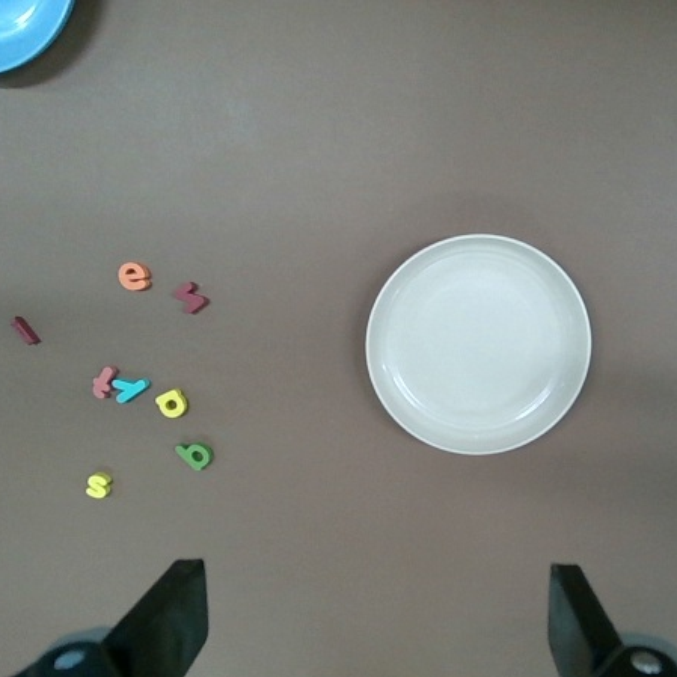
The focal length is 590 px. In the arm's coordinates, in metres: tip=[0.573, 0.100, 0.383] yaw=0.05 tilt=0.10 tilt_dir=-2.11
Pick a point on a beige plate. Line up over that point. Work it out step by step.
Beige plate: at (480, 346)
Going straight down, the gripper lands at: (427, 347)
Error right in the image ≈ 0.047 m
Error up in the image ≈ 0.001 m
Image right, in the arm's axes = (cos(yaw), sin(yaw)) = (cos(0.05), sin(0.05)) = (0.999, 0.050)
Image up, in the arm's axes = (-sin(yaw), cos(yaw)) = (-0.050, 0.999)
Move = error right · image right + error up · image up = 0.047 · (0.999, 0.050) + 0.001 · (-0.050, 0.999) = (0.047, 0.003) m
New position = tip + move = (0.573, 0.100) + (0.047, 0.003) = (0.620, 0.103) m
Length of the move = √(0.047² + 0.003²) = 0.047 m
Lined up to begin with (within 0.02 m)? 0.047 ≥ 0.02, so no
